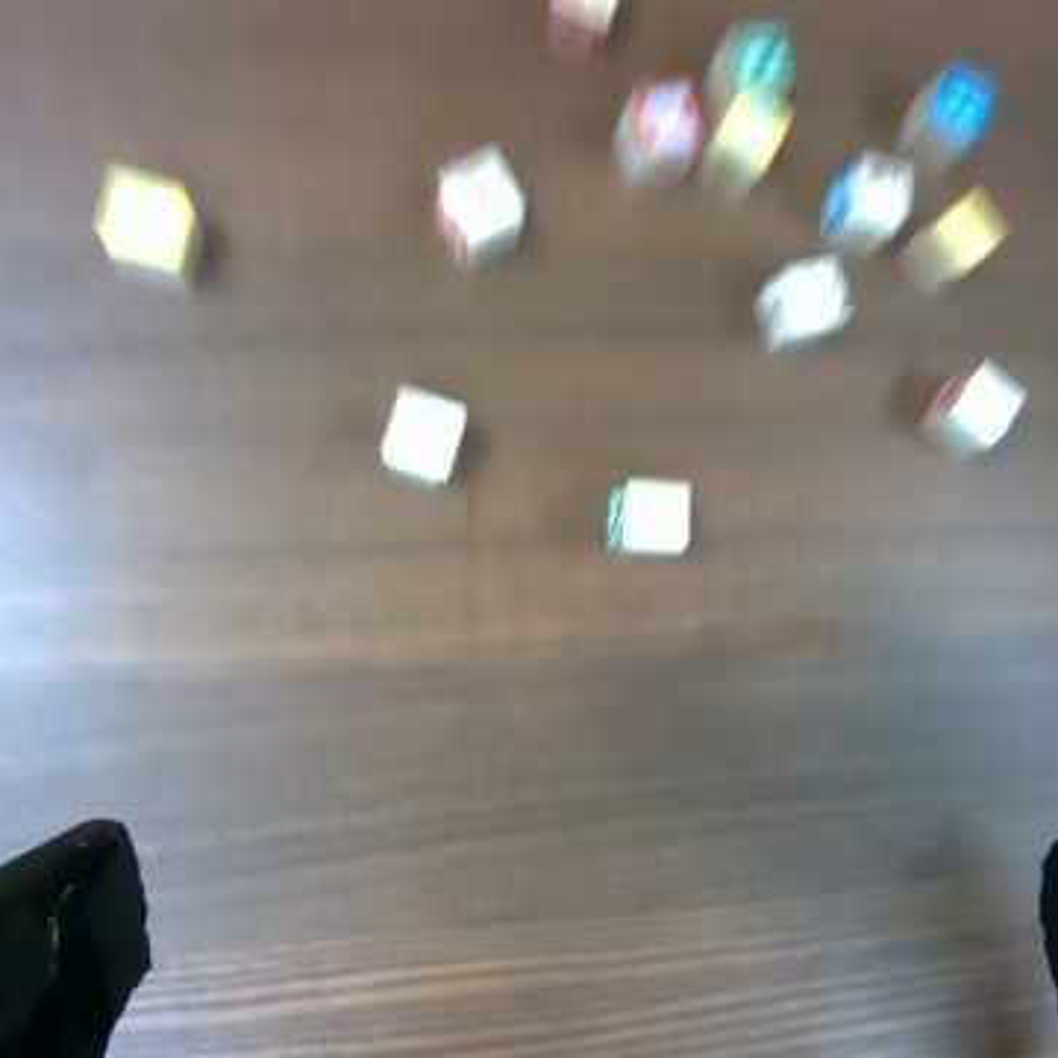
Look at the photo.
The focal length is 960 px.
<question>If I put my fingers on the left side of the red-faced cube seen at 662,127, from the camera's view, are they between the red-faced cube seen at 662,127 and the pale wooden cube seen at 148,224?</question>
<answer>yes</answer>
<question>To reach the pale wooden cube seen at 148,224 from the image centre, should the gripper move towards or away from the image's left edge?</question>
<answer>towards</answer>
